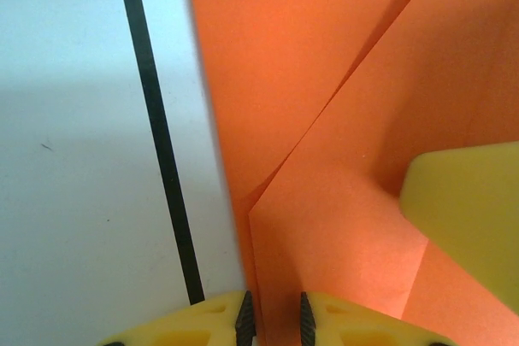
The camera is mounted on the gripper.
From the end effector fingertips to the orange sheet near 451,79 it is eight centimetres.
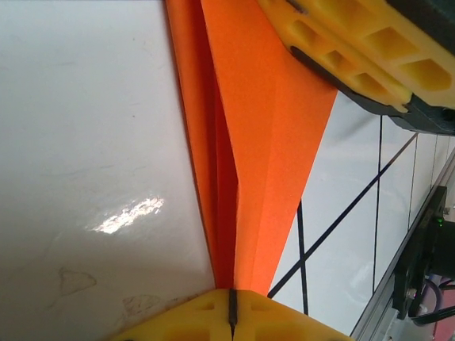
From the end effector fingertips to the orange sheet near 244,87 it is six centimetres.
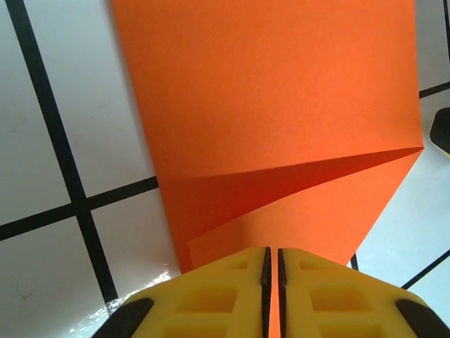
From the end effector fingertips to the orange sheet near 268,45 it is seven centimetres.
